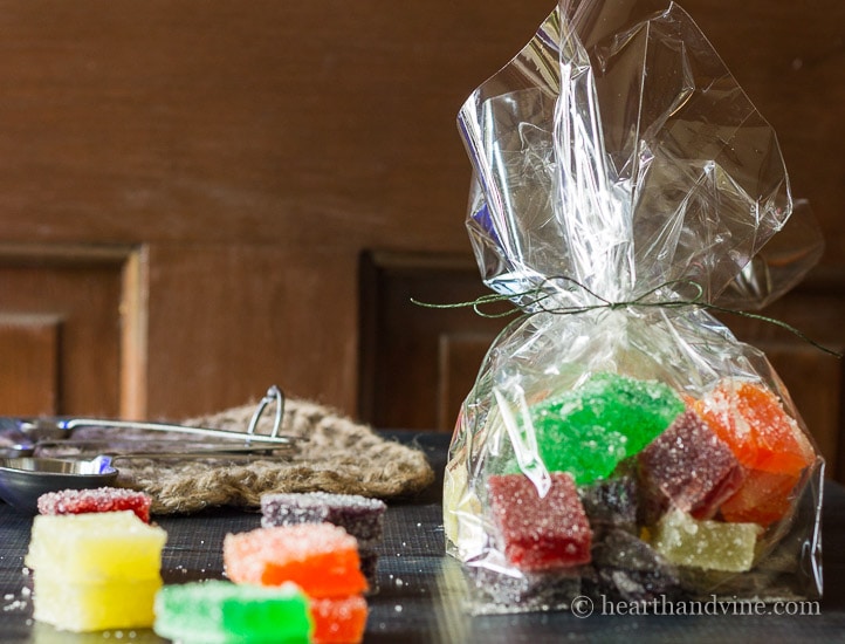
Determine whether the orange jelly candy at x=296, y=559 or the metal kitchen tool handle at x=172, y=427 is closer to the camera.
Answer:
It's the orange jelly candy.
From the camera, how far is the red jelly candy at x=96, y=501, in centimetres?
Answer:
Maybe 35.1 cm.
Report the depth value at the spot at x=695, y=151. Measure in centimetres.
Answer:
The spot at x=695, y=151 sits about 39.0 cm away.
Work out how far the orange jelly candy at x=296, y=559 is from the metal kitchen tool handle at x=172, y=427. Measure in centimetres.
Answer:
About 17.9 cm, straight-line.
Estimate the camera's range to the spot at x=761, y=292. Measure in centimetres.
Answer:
It's roughly 50.6 cm from the lens.
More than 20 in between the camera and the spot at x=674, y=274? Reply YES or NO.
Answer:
NO
